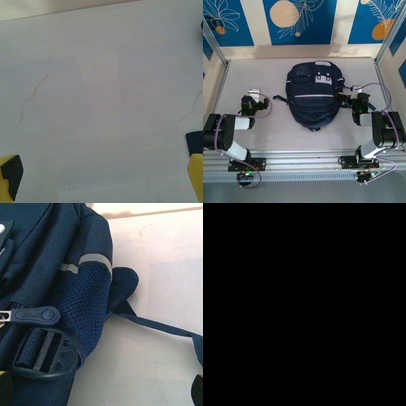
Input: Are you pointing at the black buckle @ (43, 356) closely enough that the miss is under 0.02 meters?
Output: No
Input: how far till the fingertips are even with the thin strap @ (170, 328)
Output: 0.091 meters
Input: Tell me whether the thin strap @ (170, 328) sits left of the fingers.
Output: No
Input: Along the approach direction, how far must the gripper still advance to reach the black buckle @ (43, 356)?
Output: 0.018 meters
